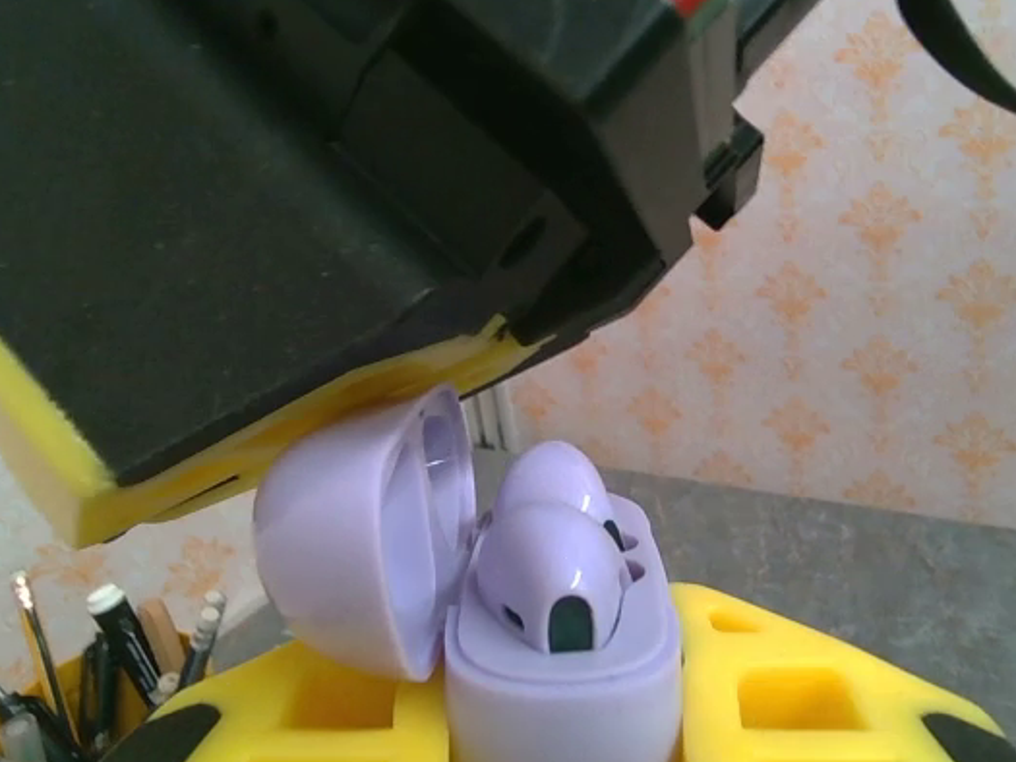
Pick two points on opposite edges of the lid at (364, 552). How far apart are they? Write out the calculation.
Actual span ~ 2.2 cm
Endpoints: (364, 412), (364, 670)
Span in pixels = 670 - 412 = 258 px
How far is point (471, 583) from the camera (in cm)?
6.6
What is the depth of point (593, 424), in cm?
79.8
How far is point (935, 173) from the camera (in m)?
0.556
